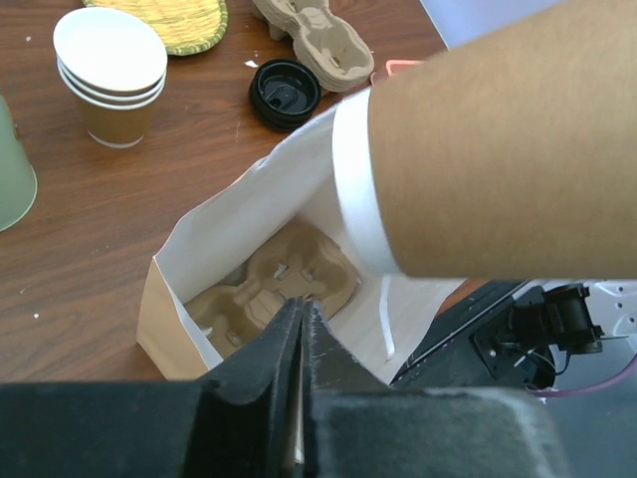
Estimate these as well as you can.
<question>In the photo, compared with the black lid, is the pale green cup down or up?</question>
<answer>down</answer>
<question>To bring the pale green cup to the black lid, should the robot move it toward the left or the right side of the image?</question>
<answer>right</answer>
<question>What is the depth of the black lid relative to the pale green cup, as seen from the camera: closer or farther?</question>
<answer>farther</answer>
